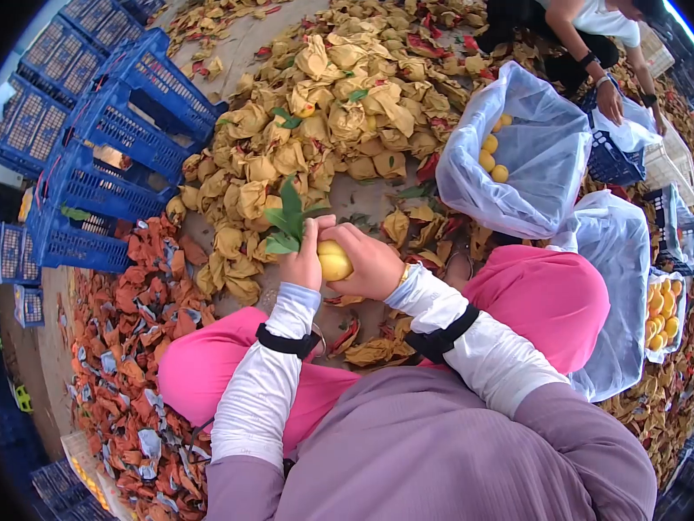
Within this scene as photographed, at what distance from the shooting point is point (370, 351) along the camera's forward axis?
2.233 ft

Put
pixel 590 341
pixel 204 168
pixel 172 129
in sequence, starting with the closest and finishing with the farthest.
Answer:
1. pixel 590 341
2. pixel 204 168
3. pixel 172 129

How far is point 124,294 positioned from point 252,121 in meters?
0.727

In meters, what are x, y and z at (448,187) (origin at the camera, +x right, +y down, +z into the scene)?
(0.242, -0.177, 0.592)

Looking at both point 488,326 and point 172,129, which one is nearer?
point 488,326

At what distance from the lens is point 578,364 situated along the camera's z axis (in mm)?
262

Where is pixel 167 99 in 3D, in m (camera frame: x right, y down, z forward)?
(-0.557, -0.496, 0.567)

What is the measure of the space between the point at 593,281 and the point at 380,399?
343mm

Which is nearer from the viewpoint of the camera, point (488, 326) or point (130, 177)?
point (488, 326)

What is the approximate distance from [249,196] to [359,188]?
330mm

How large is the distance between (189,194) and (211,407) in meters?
0.696

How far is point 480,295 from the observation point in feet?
1.601

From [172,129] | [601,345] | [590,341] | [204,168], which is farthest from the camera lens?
[172,129]

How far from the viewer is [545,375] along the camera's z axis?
0.228 metres

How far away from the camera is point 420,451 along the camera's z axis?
188 millimetres

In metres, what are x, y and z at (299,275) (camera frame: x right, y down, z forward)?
(-0.061, 0.019, 0.339)

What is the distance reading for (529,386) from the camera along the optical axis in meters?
0.228

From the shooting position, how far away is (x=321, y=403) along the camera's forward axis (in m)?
0.393

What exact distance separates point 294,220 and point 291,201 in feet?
0.079

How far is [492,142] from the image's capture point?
66.6 cm

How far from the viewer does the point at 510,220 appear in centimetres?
50.1

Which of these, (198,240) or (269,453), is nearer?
(269,453)

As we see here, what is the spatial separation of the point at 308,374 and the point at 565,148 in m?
0.854
